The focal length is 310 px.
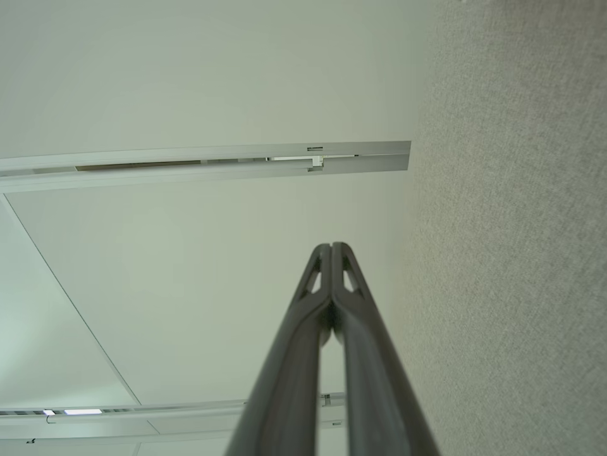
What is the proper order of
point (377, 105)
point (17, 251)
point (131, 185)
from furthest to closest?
point (17, 251) > point (131, 185) > point (377, 105)

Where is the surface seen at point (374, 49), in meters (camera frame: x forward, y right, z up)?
(0.594, 0.139, 0.349)

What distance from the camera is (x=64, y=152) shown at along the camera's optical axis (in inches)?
28.31

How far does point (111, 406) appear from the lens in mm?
1299

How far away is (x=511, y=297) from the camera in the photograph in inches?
7.45

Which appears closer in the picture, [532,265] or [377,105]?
[532,265]

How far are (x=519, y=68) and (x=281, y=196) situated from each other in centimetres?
63.5

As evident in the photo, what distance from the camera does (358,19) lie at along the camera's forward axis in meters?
0.568

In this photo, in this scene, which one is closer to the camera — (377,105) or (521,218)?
(521,218)

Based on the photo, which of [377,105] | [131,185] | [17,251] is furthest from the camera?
[17,251]

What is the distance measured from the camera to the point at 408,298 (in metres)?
0.409

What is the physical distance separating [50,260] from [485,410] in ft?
3.542

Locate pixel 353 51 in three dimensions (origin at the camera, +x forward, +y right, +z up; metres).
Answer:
(0.598, 0.097, 0.344)

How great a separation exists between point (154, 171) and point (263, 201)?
10.19 inches

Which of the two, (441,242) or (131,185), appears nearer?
(441,242)

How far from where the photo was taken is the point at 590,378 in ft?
0.449

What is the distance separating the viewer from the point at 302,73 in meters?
0.622

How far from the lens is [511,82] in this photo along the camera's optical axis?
7.08 inches

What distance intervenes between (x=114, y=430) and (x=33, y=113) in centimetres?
140.3

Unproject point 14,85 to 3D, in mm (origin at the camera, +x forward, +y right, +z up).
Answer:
(642, -596, 292)

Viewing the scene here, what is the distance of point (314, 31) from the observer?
58.2cm

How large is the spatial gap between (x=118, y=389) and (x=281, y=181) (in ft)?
3.602

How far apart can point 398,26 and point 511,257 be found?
55.6 cm
